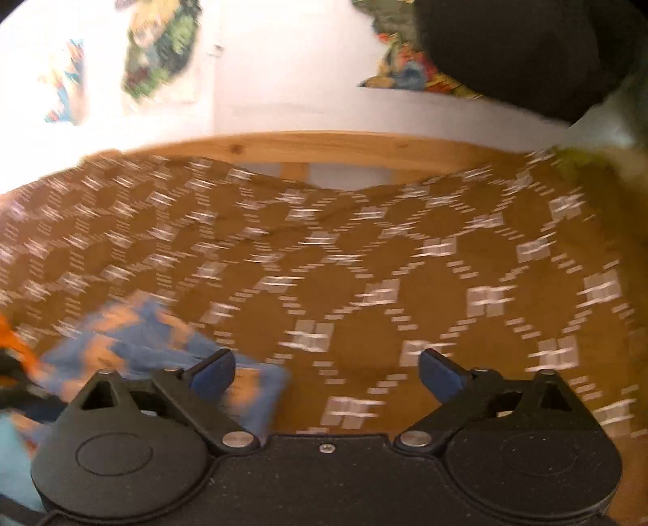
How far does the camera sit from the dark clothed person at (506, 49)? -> Seen from the camera, the dark clothed person at (506, 49) lies at a depth of 0.180 m.
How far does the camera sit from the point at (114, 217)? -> Seen from the camera, the point at (114, 217) lies at a depth of 0.404 m.
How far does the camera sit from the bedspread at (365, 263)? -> Seen from the camera, the bedspread at (365, 263) lies at a depth of 0.300 m.
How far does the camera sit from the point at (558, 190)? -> Seen from the camera, the point at (558, 190) lies at a depth of 0.244 m.
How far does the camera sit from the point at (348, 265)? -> Seen from the camera, the point at (348, 265) lies at a depth of 0.306 m.
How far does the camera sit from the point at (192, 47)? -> Seen from the camera, the point at (192, 47) lies at a depth of 0.467 m.
